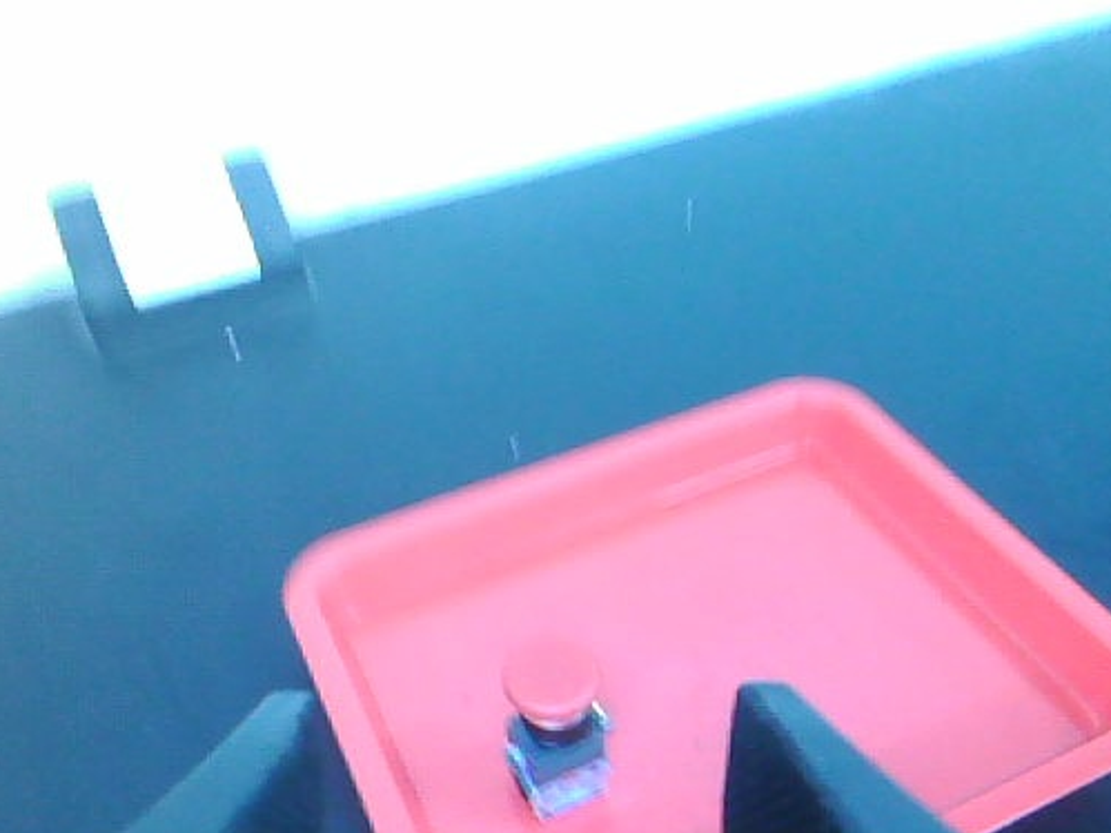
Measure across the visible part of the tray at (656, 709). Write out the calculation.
Physical size ~ 32.3 cm
Edge pixels: (372, 823), (1042, 555)
Apparent size = sqrt((1042 - 372)**2 + (823 - 555)**2) = 722 px
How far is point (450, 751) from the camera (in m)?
0.485
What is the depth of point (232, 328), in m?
0.748
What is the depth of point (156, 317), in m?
0.728
